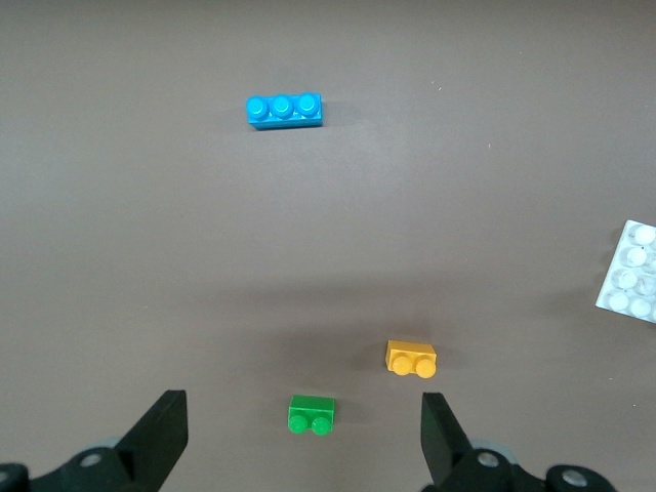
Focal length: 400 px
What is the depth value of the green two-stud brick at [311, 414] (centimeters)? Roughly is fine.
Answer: 55
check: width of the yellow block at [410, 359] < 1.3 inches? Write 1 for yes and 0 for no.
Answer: 0
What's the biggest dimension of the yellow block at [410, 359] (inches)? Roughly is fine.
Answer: 3
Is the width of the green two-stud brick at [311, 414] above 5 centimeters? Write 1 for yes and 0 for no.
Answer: 1
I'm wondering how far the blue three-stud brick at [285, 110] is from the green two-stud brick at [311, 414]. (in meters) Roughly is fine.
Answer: 0.40
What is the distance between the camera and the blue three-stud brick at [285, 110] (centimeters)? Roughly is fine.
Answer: 48
